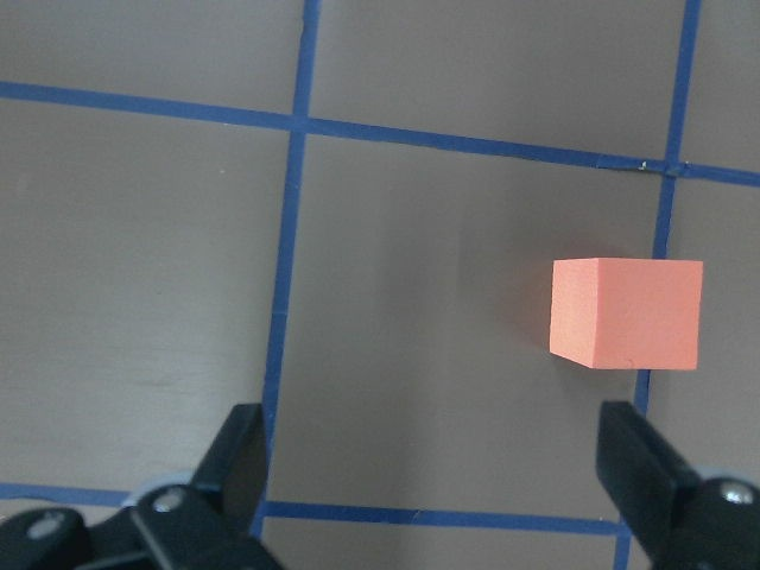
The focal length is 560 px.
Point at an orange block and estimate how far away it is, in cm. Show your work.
Position in the image: (624, 314)
Opposite edges: (551, 311), (698, 316)
Size in the image = sqrt((698 - 551)^2 + (316 - 311)^2) = 147 px
True size ≈ 8.2 cm
Distance = focal length * true size / size in the image = 560 * 8.2 / 147 = 31.2 cm
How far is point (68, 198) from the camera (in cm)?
33.2
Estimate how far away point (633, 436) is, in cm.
12.4
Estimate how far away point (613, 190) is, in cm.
35.9
